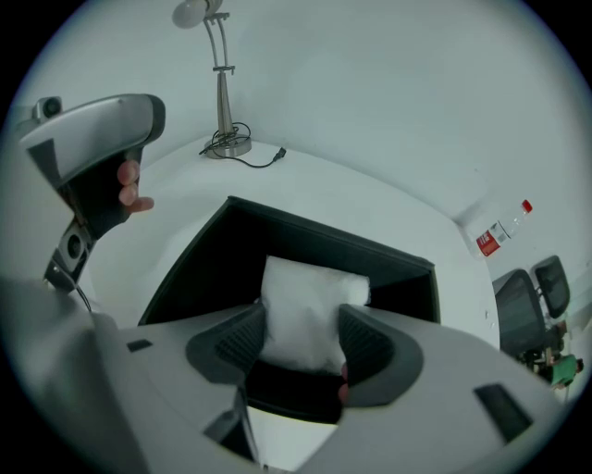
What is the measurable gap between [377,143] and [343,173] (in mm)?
131

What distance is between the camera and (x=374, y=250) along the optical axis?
3.98 inches

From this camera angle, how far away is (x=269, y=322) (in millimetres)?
98

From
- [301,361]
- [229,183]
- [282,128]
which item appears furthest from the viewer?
[282,128]

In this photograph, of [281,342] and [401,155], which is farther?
[401,155]

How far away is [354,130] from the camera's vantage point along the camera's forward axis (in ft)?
1.03

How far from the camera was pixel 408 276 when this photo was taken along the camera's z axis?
0.344ft

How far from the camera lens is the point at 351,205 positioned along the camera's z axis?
277 millimetres

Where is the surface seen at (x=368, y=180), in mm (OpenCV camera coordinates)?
(196, -154, 353)

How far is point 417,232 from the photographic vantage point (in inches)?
10.15

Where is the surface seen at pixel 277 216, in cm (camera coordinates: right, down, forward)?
(-1.7, -1.6, 11.0)

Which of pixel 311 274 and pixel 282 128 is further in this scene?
pixel 282 128

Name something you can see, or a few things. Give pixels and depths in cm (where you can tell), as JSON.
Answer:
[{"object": "box", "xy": [223, 255]}, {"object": "tissue pack", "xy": [309, 305], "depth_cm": 10.1}]

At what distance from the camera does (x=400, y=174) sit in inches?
13.11

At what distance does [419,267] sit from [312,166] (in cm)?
34.7

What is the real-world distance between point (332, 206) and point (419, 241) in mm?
205

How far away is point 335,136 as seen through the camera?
1.149 ft

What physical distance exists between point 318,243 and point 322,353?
0.09 m
